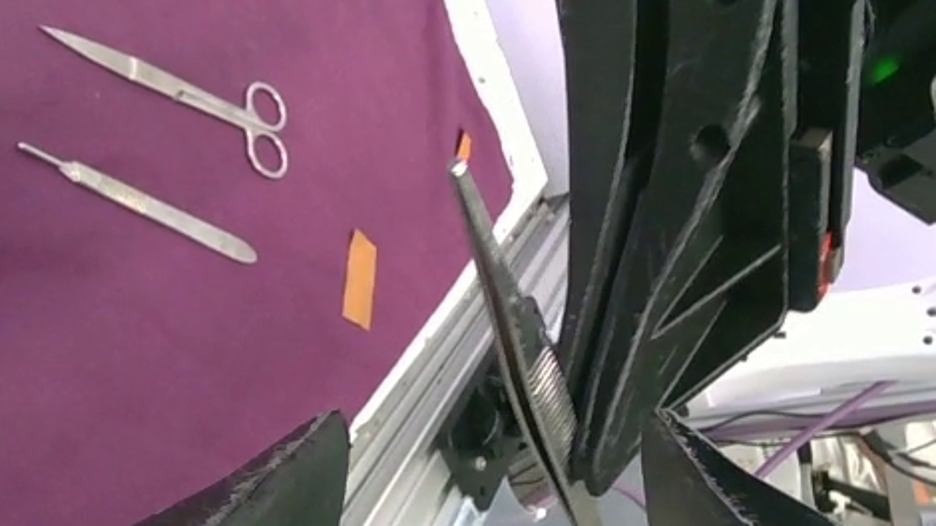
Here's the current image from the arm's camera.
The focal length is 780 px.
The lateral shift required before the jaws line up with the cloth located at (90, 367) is 16.4 cm to the left.
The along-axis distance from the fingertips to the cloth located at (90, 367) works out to 9.6 cm.
